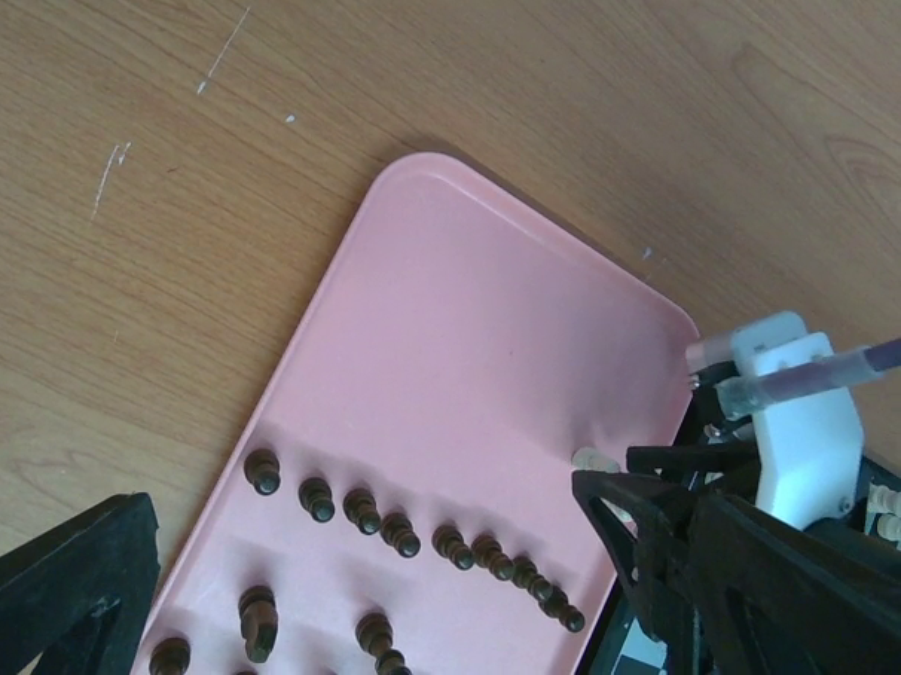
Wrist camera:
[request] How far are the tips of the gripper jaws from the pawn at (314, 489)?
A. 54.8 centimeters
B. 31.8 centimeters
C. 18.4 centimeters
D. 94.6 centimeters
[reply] C. 18.4 centimeters
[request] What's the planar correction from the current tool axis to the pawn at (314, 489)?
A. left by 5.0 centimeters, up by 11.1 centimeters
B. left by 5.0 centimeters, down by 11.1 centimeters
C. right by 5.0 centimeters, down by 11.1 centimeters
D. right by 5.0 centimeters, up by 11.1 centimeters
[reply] B. left by 5.0 centimeters, down by 11.1 centimeters
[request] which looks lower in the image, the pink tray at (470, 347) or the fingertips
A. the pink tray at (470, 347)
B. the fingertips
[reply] B. the fingertips
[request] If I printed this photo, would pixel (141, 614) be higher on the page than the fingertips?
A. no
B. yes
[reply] A. no
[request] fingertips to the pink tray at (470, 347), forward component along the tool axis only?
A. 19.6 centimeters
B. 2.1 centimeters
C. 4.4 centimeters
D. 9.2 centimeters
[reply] A. 19.6 centimeters
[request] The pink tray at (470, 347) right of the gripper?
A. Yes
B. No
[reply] A. Yes
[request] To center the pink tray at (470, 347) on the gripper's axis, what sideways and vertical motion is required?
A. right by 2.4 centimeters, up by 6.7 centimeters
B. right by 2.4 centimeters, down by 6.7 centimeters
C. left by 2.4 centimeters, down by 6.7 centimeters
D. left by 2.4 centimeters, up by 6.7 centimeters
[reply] B. right by 2.4 centimeters, down by 6.7 centimeters
